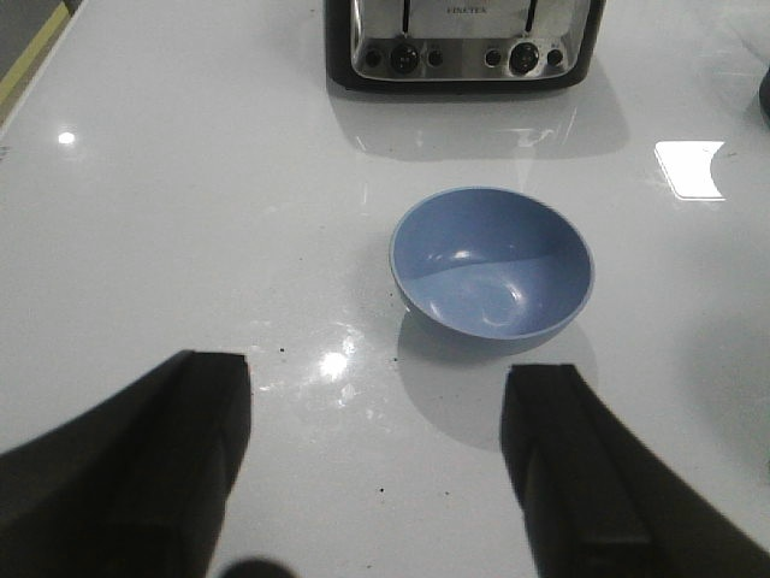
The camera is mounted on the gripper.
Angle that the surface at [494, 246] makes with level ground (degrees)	49
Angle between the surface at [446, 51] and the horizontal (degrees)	69
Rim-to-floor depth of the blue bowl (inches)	2.1
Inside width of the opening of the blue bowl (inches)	5.1
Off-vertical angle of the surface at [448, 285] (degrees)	86
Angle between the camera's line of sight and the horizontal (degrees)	52
